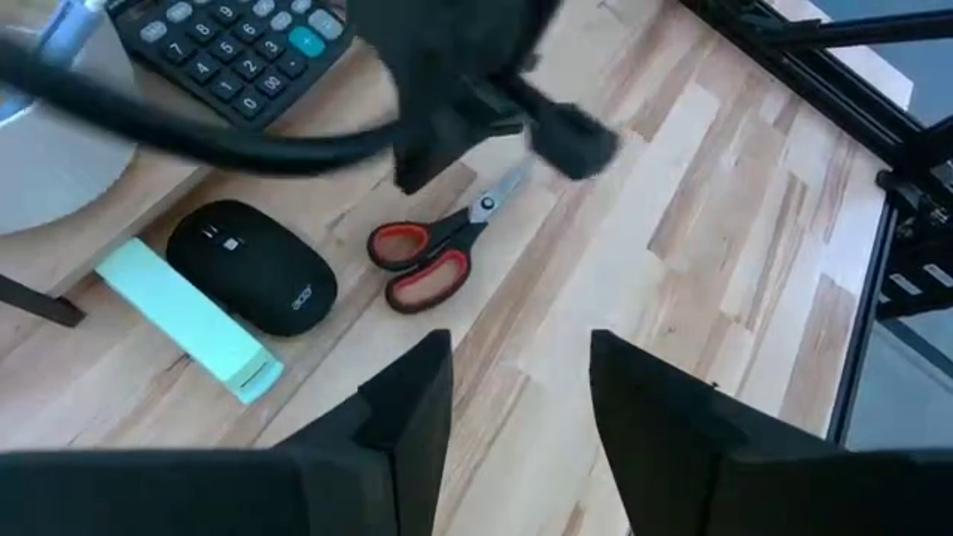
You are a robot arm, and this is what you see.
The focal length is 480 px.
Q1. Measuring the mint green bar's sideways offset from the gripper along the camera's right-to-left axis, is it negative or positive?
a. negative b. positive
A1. b

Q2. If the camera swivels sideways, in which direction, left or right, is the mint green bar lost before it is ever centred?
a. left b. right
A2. b

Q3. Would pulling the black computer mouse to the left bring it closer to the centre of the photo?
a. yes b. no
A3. b

